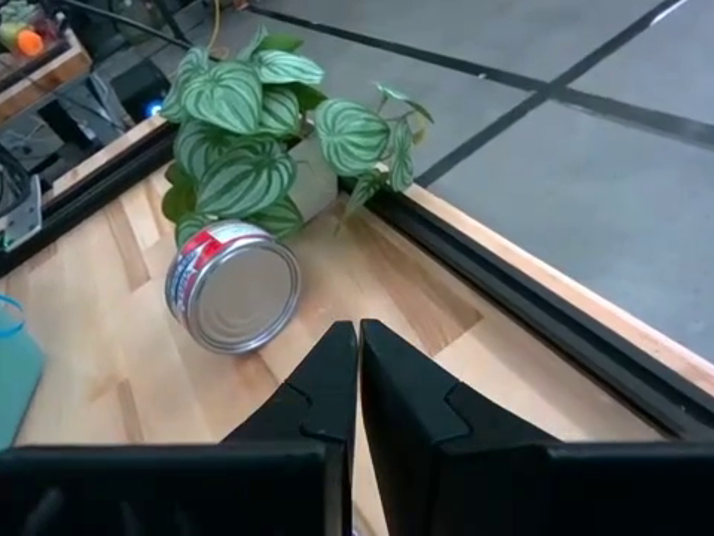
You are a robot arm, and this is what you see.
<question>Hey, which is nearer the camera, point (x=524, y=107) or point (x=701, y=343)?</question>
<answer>Point (x=701, y=343)</answer>
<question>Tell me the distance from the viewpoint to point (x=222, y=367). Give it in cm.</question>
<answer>33 centimetres</answer>
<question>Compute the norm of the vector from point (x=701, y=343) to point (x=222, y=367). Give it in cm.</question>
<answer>111 centimetres</answer>
